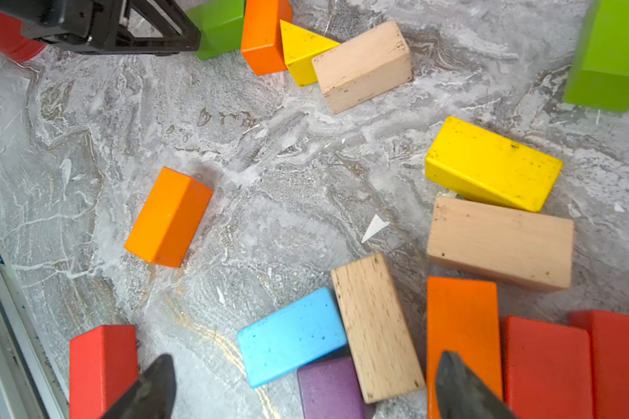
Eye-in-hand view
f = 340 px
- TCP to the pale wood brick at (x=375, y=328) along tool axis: 2 inches
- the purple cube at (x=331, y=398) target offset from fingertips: 0 inches to the right / 3 inches down / 2 inches forward
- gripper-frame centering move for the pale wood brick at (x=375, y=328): 1 inch to the right / 2 inches down
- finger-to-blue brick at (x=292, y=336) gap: 3 inches
